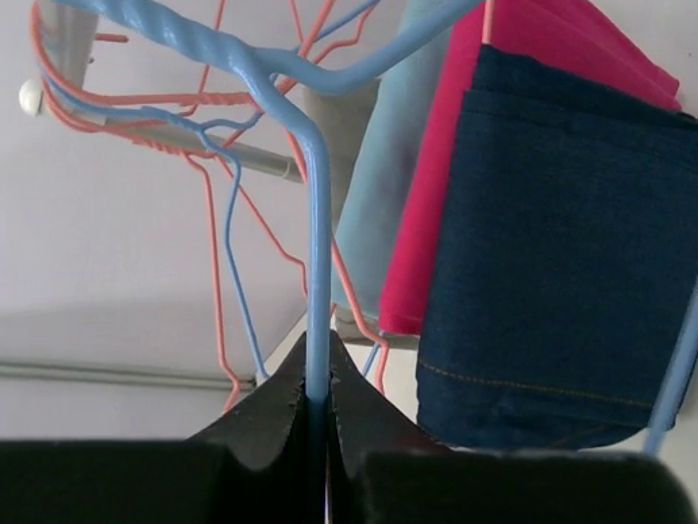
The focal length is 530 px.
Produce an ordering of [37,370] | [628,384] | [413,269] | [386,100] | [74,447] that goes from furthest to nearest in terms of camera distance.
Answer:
[37,370] → [386,100] → [628,384] → [413,269] → [74,447]

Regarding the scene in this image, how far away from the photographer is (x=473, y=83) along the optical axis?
296 mm

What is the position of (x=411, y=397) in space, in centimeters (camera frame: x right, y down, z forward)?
(8.1, 17.9, 69.9)

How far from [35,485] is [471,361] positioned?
0.296m

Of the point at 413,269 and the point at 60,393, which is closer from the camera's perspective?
the point at 413,269

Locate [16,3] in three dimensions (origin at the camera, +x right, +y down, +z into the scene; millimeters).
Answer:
(-326, -254, 503)

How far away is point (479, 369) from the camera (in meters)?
0.312

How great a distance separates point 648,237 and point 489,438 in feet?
0.532

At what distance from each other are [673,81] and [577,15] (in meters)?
0.133

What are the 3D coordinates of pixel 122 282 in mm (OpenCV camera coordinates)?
(-368, 34, 843)

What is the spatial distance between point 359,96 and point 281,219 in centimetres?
36.6

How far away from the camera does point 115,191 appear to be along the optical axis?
2.303 ft

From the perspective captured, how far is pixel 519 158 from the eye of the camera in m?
0.295

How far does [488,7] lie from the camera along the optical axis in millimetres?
310

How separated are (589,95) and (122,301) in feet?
2.592

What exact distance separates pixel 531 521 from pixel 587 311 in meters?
0.331

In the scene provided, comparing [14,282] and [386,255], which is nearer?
[386,255]

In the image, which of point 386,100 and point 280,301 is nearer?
point 386,100

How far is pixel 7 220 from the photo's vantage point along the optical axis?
697mm

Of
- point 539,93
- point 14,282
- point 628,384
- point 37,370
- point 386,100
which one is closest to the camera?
point 539,93

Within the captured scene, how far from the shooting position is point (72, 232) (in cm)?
74.0

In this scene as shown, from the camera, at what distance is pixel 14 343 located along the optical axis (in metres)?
0.897

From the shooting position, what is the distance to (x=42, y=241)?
73.8 centimetres
